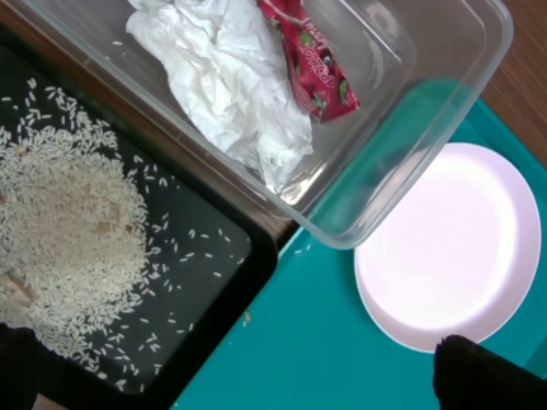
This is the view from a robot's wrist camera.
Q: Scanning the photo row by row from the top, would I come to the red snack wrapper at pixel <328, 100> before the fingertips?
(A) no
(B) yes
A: (B) yes
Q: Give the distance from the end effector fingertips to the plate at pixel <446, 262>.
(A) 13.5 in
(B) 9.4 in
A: (A) 13.5 in
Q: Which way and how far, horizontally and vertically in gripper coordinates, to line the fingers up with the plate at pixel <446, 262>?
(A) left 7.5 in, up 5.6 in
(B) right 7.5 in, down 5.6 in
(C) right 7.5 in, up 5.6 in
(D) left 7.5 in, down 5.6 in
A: (B) right 7.5 in, down 5.6 in
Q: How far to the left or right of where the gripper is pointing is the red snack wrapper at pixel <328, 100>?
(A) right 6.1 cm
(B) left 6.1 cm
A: (A) right 6.1 cm
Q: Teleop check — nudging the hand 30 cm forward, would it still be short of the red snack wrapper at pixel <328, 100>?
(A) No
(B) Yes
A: (A) No
